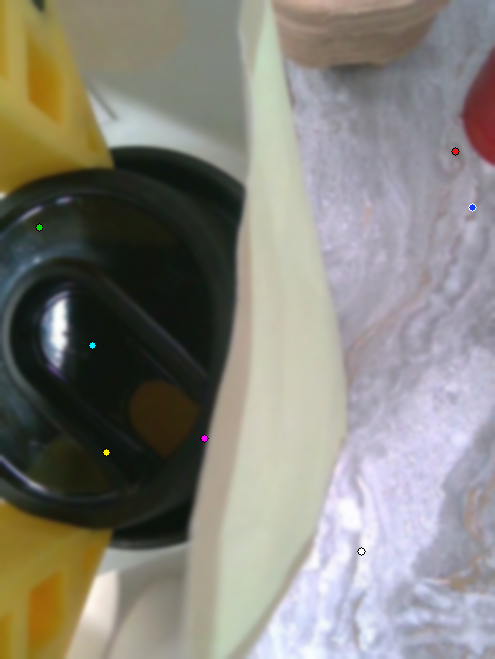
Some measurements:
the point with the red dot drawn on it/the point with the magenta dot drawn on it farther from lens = the point with the red dot drawn on it
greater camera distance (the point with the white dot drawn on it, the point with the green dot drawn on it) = the point with the white dot drawn on it
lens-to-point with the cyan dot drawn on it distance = 3 inches
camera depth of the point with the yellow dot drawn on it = 3 inches
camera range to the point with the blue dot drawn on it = 12 inches
